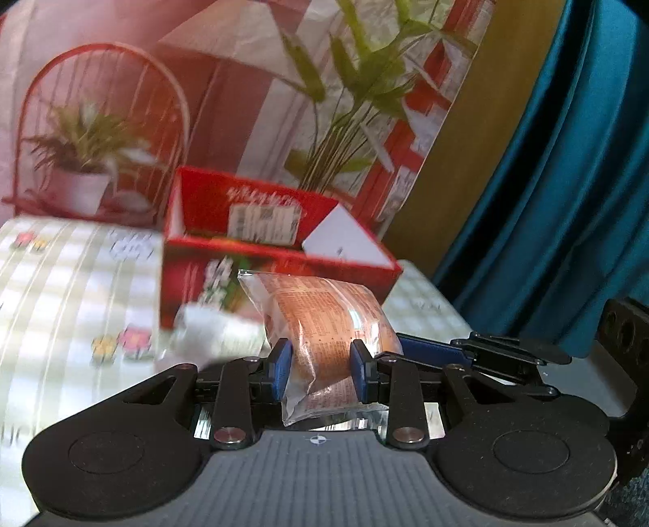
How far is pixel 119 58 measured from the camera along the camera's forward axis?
0.33 metres

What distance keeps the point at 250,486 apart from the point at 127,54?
22.74 inches

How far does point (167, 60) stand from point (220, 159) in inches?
8.70

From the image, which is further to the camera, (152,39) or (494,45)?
(494,45)

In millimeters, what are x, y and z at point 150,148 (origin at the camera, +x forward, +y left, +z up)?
(447, 301, 219)

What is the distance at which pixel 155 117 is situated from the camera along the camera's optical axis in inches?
16.40

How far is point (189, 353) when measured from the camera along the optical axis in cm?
27.2

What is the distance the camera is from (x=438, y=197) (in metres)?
0.73

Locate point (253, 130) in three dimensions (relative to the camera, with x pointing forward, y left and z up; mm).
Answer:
(503, 120, 259)

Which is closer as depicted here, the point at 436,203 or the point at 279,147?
the point at 279,147

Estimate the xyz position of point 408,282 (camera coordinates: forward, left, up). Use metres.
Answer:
(0.665, -0.202, -0.024)

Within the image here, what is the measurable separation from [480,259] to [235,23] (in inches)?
32.89

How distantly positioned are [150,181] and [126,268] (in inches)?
8.14

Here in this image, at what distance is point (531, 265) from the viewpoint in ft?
1.77

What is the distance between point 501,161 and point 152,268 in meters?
0.86

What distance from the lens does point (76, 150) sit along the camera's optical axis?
385 millimetres

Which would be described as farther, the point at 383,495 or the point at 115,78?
the point at 115,78

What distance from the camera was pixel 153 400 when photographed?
0.240ft

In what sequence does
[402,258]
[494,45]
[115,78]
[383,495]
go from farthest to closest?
[402,258], [494,45], [115,78], [383,495]

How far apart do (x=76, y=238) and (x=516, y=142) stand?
100.6 cm

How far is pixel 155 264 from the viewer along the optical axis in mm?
400

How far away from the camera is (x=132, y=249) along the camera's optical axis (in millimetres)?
406

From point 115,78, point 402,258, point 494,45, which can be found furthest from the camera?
point 402,258
